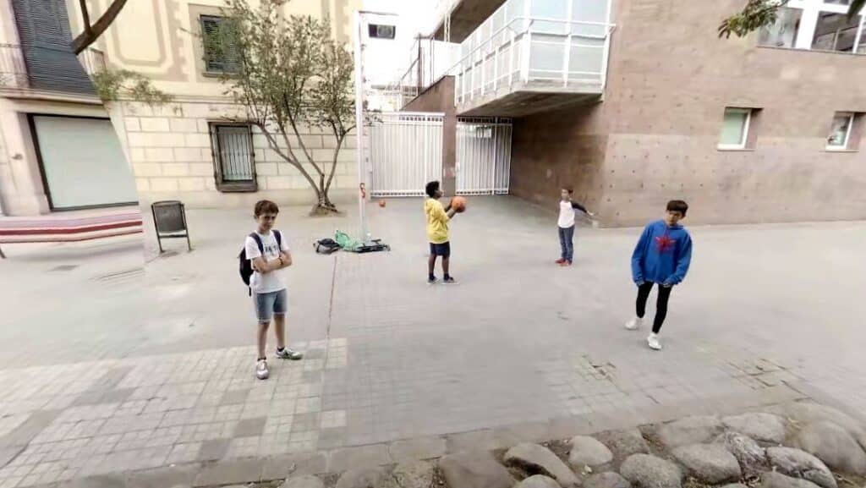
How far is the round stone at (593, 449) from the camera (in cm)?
257.0
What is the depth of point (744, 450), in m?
2.609
